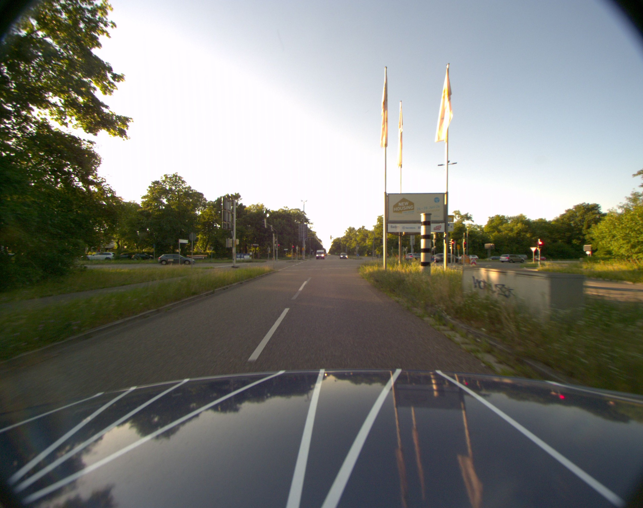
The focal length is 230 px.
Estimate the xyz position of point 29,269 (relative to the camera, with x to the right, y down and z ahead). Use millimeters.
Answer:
(-12119, 530, 9332)

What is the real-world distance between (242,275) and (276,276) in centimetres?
310

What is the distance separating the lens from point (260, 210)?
64.5 metres

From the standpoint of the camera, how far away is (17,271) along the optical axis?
794 centimetres

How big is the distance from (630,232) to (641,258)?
96.8 inches

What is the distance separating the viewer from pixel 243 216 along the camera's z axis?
60.3 meters

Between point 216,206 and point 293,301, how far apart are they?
61.9 metres

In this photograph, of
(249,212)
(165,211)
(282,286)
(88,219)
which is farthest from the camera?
(249,212)

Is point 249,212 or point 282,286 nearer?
point 282,286

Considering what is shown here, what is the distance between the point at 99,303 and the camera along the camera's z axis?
5.74m

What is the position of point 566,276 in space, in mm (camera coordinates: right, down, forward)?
(20538, 1652, 19050)

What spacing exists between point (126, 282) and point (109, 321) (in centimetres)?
829

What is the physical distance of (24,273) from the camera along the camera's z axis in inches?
315

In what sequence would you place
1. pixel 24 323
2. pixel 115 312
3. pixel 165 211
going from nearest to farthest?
pixel 24 323, pixel 115 312, pixel 165 211

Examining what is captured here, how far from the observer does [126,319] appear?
546 cm

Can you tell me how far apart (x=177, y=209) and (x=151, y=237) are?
10185mm

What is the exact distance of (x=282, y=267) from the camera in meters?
25.6

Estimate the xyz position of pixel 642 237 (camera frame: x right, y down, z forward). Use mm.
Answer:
(27640, -1645, 19514)

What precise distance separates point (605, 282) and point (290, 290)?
20.9 m

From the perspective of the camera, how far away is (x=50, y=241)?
1142 cm

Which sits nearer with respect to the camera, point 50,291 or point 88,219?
point 50,291

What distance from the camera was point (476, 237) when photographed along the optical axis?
259ft
